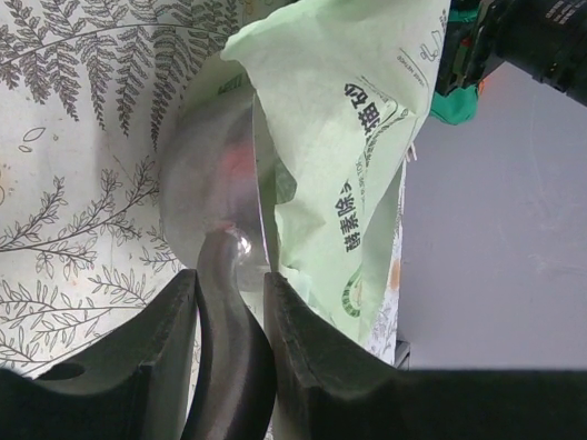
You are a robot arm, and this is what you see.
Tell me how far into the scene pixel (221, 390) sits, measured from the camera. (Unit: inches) 3.9 in
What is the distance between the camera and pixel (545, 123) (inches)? 23.4 in
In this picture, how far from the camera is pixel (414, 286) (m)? 0.684 m
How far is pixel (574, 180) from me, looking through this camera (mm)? 590 mm
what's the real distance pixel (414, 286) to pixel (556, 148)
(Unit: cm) 24.2 cm
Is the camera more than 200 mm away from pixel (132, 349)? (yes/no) No
